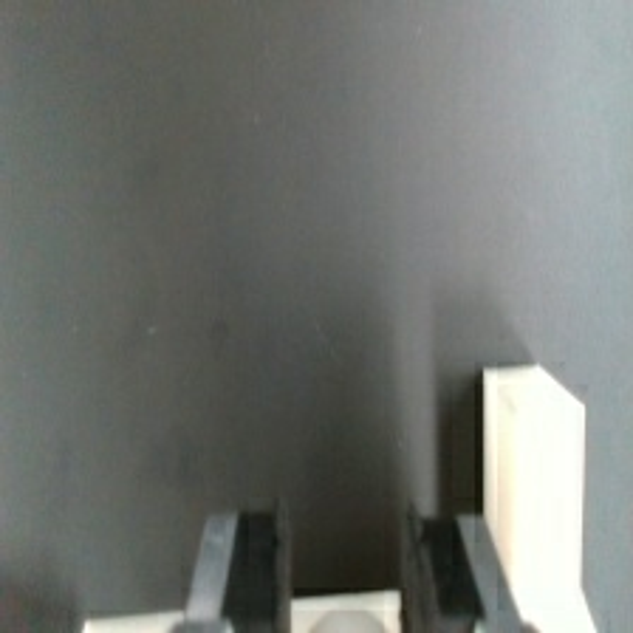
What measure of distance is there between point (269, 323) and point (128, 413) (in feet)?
0.187

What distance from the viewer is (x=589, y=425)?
169mm

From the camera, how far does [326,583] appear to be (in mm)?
175

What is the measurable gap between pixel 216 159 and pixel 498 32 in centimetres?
10.2

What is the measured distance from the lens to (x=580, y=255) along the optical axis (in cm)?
16.3

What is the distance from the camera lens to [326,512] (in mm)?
172

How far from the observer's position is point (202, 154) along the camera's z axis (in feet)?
0.524

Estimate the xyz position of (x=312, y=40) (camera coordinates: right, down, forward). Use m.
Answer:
(-0.003, -0.053, 0.156)

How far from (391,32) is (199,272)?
0.084 metres

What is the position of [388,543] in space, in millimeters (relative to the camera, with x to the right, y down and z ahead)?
(26, 51, 173)

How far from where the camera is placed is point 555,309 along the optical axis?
0.165 m

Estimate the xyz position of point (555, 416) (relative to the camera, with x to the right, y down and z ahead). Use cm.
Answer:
(7.3, 1.8, 13.9)

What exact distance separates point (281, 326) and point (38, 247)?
0.294 ft

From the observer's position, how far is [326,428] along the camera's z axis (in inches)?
6.66

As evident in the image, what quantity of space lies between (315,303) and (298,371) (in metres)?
0.016

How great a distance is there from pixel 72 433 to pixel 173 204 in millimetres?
63

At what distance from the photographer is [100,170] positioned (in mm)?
160

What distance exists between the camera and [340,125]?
0.159 m
